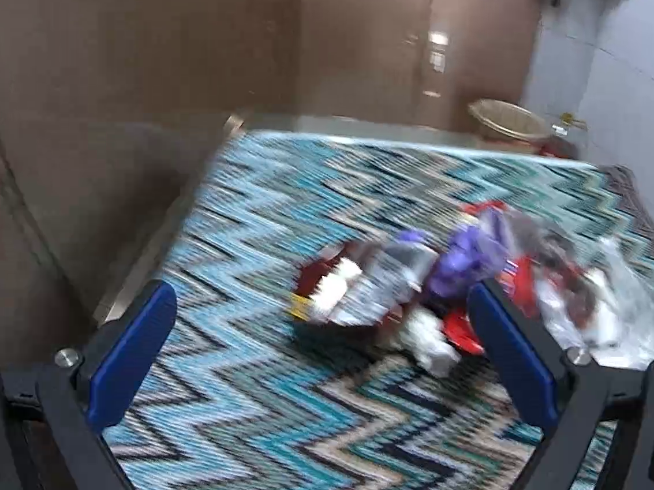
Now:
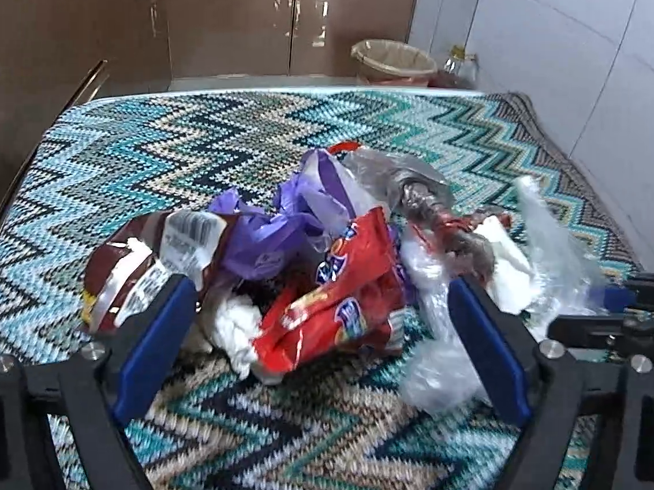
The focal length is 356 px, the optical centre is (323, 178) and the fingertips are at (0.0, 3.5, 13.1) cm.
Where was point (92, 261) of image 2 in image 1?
[302, 271]
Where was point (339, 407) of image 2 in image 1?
[482, 398]
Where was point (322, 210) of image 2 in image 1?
[487, 252]
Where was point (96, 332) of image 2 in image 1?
[311, 326]
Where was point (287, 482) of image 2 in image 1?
[440, 451]
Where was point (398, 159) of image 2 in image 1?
[540, 220]
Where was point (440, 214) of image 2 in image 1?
[568, 263]
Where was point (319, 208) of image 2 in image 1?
[485, 250]
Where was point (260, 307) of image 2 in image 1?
[441, 318]
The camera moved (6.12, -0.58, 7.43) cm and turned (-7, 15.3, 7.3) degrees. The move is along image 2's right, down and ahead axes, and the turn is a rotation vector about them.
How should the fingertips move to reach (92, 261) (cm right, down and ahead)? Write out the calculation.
Match in image 1: (302, 271)
Lens distortion: too large to triangulate
Depth ≈ 17.1 cm
Right of the camera ≈ -13.4 cm
Down from the camera ≈ 4.8 cm
From the fingertips = (right, down, depth) - fingertips = (-13.4, 4.8, 17.1) - (0.0, 3.5, 13.1) = (-13.4, 1.3, 4.0) cm
Between the fingers? no
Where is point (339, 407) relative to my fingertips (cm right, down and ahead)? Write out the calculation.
Match in image 1: (482, 398)
Lens distortion: too large to triangulate
Depth ≈ 15.8 cm
Right of the camera ≈ 0.8 cm
Down from the camera ≈ 11.9 cm
From the fingertips = (right, down, depth) - fingertips = (0.8, 11.9, 15.8) - (0.0, 3.5, 13.1) = (0.8, 8.4, 2.7) cm
Between the fingers? no
